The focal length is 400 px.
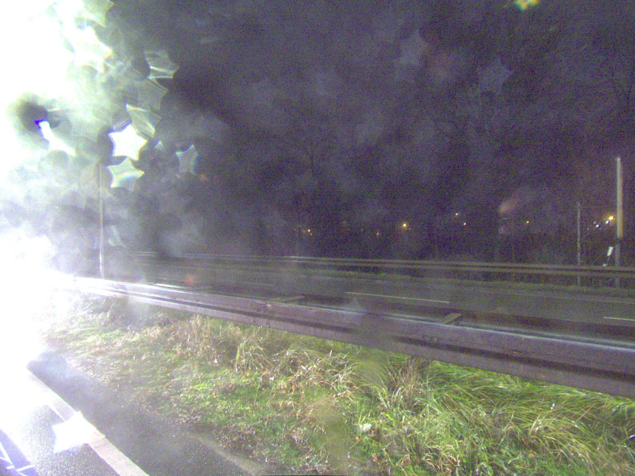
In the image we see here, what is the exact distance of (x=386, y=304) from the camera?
9.01 m

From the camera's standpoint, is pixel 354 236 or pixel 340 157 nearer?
pixel 354 236

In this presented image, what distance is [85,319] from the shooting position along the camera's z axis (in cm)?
765

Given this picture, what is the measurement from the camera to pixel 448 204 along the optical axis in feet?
91.7

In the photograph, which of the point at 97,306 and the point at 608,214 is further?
the point at 608,214

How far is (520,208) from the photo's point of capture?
63.0 feet

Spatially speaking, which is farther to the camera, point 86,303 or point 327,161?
point 327,161

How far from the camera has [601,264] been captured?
12191 mm

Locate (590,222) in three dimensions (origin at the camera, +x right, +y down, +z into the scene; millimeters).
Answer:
(9736, -542, 14400)

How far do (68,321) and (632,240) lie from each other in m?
16.2

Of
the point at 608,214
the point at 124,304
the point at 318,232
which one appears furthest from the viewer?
the point at 318,232

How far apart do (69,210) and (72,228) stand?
2506mm

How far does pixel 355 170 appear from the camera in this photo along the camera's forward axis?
36.7 m

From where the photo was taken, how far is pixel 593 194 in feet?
39.4

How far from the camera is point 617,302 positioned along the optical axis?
10.6 m

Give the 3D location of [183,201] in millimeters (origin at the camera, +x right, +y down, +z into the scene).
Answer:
(-21991, -5848, 64071)

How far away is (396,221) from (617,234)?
62.3 feet

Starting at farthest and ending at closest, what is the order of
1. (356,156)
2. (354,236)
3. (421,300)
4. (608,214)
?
(356,156), (354,236), (608,214), (421,300)

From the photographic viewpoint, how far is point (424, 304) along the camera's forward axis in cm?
891

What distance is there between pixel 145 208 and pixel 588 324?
31.8 metres

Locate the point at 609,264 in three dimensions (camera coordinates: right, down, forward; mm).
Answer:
(9814, 863, 13641)

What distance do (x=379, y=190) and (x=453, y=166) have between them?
8245mm

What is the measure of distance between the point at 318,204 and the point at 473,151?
913 inches
